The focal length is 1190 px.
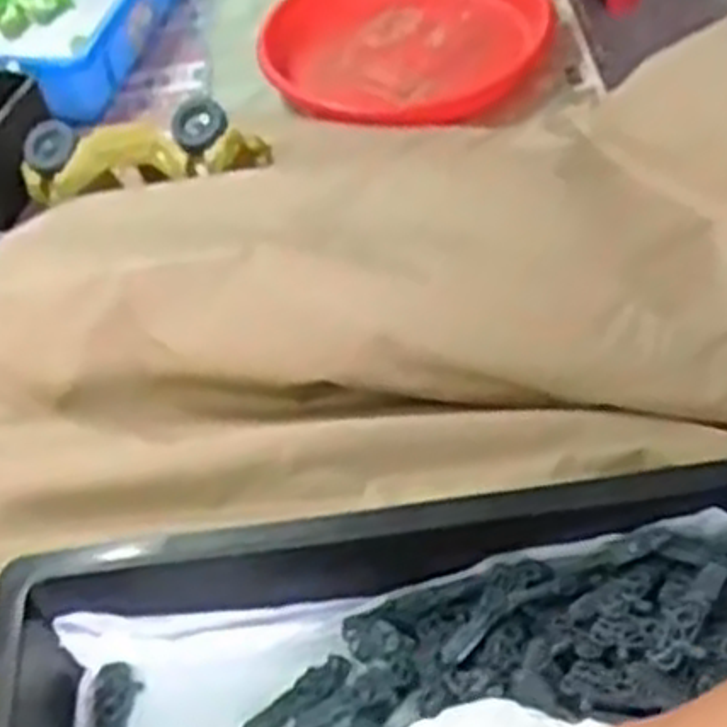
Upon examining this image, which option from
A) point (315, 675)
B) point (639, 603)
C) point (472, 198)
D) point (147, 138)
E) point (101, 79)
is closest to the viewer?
point (639, 603)

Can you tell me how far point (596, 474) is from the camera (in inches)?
23.98

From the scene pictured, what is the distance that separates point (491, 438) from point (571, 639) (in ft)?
0.441

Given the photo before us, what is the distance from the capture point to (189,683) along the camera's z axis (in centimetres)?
63.2

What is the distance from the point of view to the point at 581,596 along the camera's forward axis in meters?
0.588

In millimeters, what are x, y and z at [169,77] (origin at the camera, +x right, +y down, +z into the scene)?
(-150, -219, 1001)

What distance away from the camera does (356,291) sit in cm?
67.3

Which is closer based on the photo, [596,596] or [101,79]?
[596,596]

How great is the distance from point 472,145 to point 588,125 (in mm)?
79

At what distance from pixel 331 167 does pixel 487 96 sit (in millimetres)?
191

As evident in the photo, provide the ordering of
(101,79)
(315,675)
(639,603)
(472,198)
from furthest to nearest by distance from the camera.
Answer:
(101,79)
(472,198)
(315,675)
(639,603)

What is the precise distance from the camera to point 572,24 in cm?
95.6

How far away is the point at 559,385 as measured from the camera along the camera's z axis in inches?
25.81

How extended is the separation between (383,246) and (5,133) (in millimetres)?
370

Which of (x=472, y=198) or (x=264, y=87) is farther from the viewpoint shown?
(x=264, y=87)

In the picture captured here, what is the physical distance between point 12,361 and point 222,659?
223 millimetres

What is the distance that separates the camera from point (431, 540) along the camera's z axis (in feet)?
1.985

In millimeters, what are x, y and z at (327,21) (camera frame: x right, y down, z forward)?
(-26, -265, 1007)

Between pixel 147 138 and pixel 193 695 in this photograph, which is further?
pixel 147 138

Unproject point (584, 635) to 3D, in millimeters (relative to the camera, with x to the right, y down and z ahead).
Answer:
(106, 130, 555)

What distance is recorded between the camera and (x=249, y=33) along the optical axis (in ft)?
3.357

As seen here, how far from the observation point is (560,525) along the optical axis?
0.597 metres

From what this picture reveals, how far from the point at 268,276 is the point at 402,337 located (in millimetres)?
84
